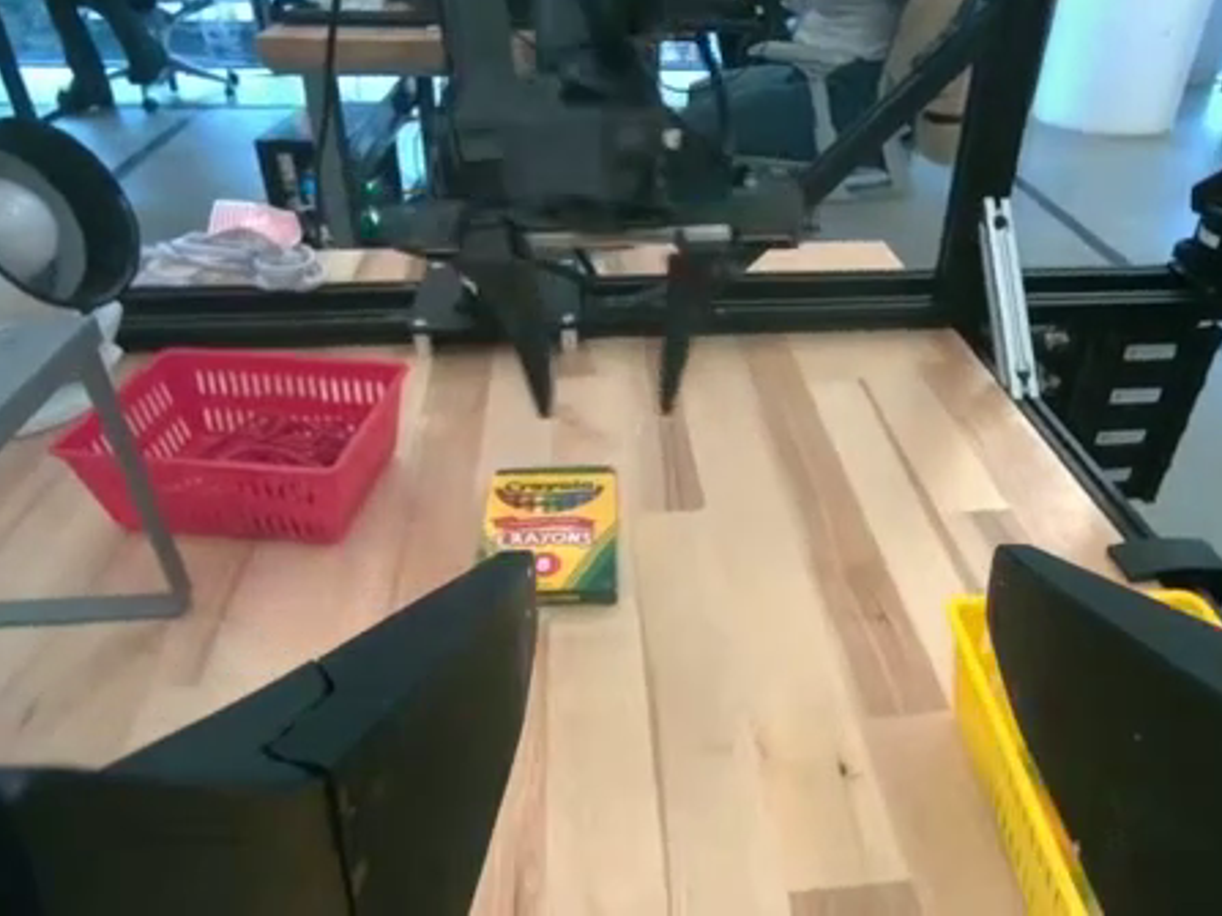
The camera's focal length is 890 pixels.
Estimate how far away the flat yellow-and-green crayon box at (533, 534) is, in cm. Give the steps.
Physical span ≈ 7.0 cm
Endpoints: (485, 534), (616, 534)
Span in pixels = 616 - 485 = 131 px
Depth = focal length · physical span / span in pixels = 890 · 7.0 / 131 = 47.6 cm
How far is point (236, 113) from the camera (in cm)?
374.6
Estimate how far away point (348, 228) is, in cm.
195.4
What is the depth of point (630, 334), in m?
0.686
